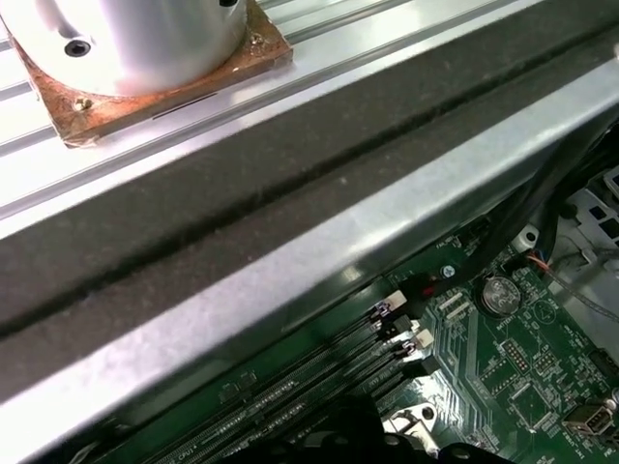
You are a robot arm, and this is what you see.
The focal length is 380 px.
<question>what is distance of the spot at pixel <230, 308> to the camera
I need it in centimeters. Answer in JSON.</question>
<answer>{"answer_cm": 3.6}</answer>
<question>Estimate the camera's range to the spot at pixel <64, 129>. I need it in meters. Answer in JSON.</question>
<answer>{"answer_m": 0.222}</answer>
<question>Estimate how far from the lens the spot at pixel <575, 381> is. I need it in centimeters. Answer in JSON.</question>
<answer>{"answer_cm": 18.7}</answer>
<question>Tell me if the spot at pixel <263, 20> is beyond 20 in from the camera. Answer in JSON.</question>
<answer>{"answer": false}</answer>
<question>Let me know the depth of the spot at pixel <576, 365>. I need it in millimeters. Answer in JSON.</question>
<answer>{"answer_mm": 190}</answer>
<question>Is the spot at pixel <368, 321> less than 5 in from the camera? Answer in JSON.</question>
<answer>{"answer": false}</answer>
